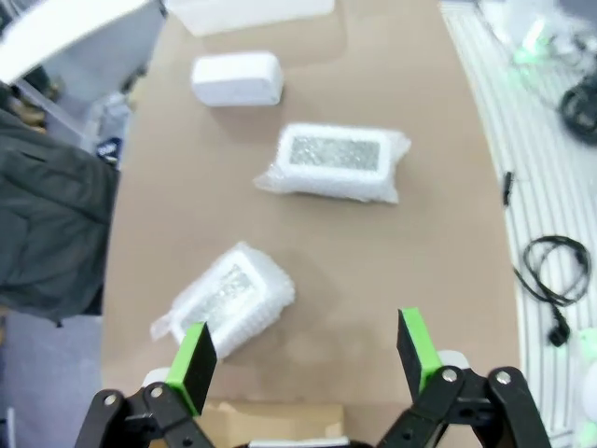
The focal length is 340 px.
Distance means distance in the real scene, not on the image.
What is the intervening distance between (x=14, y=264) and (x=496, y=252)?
755mm

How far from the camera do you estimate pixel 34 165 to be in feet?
1.473

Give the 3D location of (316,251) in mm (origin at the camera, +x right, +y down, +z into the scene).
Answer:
(19, 29, 433)

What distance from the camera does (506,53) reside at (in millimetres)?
618

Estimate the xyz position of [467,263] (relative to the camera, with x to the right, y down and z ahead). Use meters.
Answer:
(0.210, 0.044, 0.393)

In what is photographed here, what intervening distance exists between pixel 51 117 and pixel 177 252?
2355mm

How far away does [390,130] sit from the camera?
464 millimetres

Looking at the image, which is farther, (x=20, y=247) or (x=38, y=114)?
(x=38, y=114)

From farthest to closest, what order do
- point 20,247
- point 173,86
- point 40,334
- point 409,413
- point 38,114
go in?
point 38,114, point 40,334, point 173,86, point 20,247, point 409,413

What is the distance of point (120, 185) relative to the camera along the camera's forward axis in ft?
1.714

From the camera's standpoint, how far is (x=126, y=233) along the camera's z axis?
49.3 centimetres

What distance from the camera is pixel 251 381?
398 mm

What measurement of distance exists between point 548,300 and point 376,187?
1.214ft

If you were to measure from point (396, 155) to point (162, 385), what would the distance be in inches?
14.95

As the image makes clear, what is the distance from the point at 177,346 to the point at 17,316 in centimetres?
208.5

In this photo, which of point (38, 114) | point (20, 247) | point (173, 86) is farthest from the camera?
point (38, 114)

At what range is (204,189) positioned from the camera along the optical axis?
488 millimetres

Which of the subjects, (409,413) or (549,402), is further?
(549,402)

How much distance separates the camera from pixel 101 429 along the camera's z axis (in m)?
0.074

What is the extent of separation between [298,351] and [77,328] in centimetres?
167.1

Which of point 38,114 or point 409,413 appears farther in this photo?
point 38,114

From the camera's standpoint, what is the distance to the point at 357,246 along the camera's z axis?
42.5cm

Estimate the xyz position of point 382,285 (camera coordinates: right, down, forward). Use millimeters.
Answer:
(100, 69, 406)
